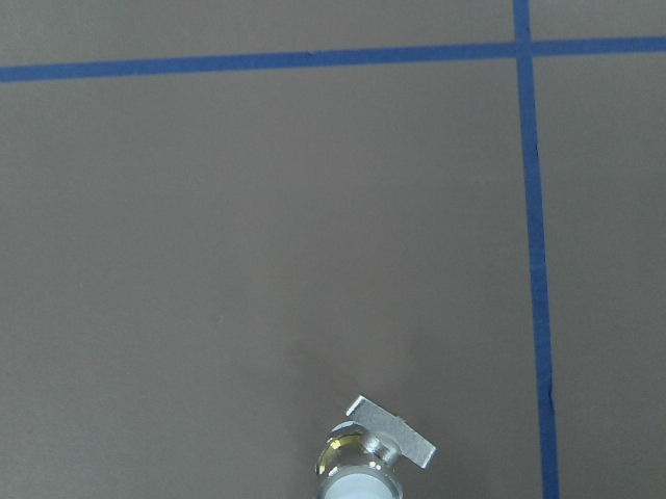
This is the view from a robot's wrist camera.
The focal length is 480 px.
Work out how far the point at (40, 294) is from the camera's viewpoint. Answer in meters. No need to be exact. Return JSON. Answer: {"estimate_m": 0.30}
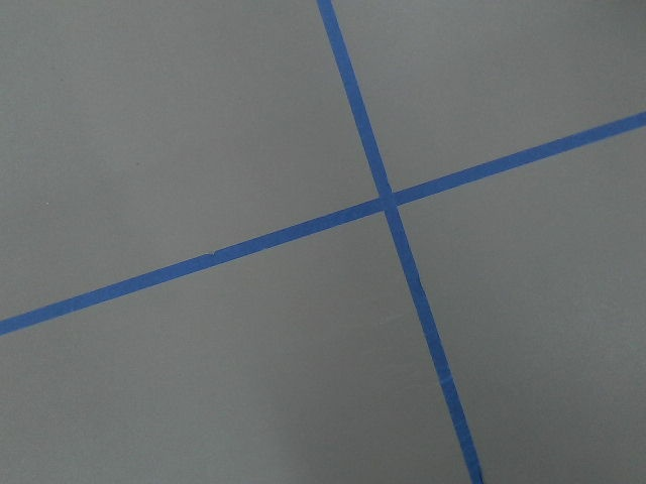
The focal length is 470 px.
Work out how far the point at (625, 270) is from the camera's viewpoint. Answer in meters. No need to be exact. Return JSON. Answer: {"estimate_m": 0.35}
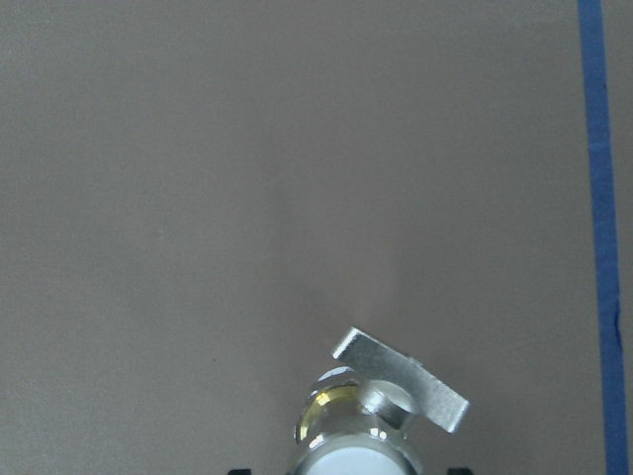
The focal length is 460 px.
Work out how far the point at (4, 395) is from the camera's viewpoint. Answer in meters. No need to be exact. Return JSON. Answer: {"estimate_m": 0.22}
